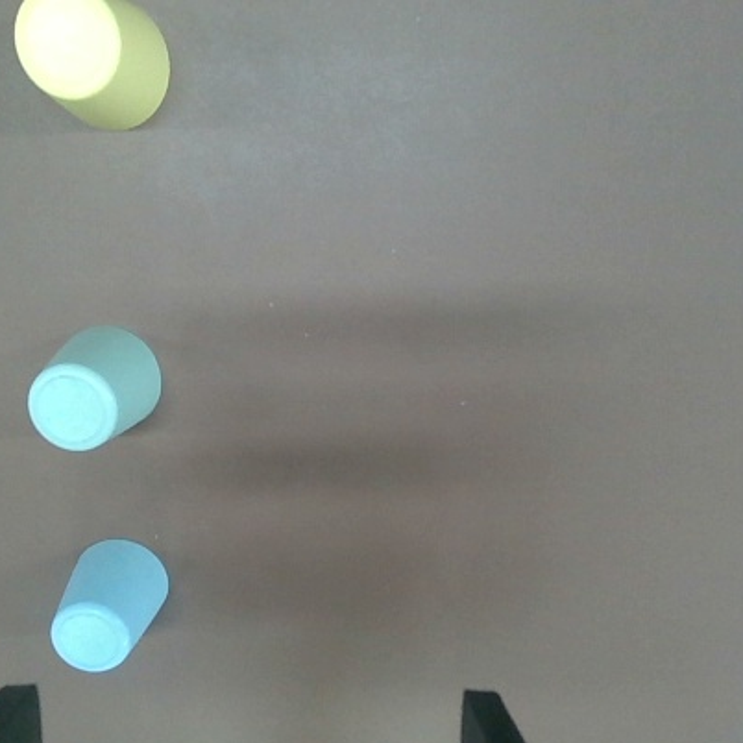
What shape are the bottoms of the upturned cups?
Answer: Round, like circles
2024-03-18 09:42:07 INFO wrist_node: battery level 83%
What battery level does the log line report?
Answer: The log line reports a battery level of 83%.
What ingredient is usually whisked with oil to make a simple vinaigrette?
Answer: Vinegar
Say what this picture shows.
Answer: Three upside-down cups in yellow, teal and blue stand on a plain grey-brown surface, with dark gripper tips at the bottom edge.
In the direction the fingers point, how far is the blue cup at 113,605 ahead of the jaws? Reply in plain English.
Answer: Roughly 32.6 centimeters ahead of the tips.
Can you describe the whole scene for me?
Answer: Three upturned cups stand in a rough line down the left side of a plain grey-brown surface: yellow at the top, then teal, then blue. The rest of the surface is mostly bare, with soft shadows and a few tiny specks. Two dark gripper tips poke in at the bottom edge.
